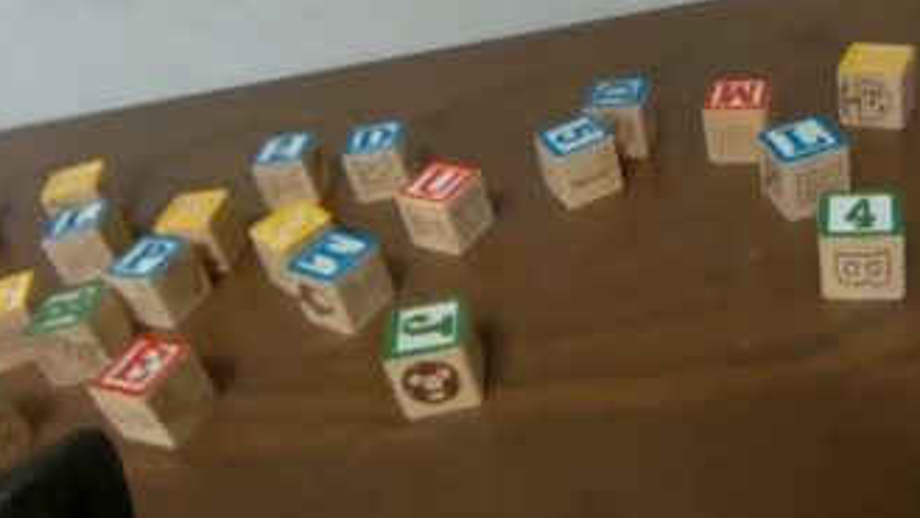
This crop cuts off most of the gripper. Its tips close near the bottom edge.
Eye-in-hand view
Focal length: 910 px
The cube near (432, 348) right of the gripper? True or false?
Answer: False
In the approach direction, what's the distance between the fingertips and the cube near (432, 348)? No need to be exact.
Answer: 197 millimetres in the pointing direction.
